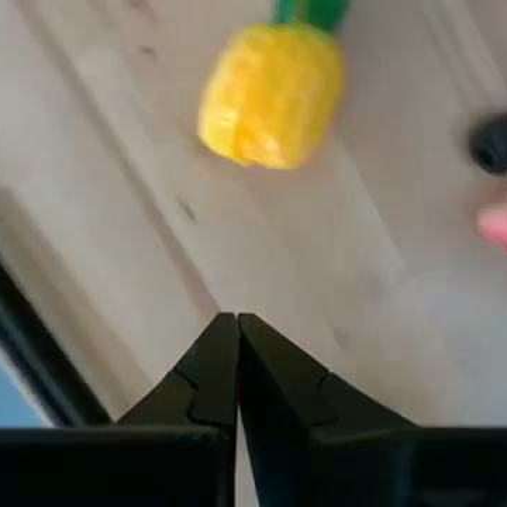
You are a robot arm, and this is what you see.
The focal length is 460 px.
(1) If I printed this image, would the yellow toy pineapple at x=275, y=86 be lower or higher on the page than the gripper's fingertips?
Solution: higher
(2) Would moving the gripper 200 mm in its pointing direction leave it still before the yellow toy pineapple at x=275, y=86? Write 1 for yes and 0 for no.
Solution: 0
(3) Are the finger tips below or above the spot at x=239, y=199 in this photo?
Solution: below
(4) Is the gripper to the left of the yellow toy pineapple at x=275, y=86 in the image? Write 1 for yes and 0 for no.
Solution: 1
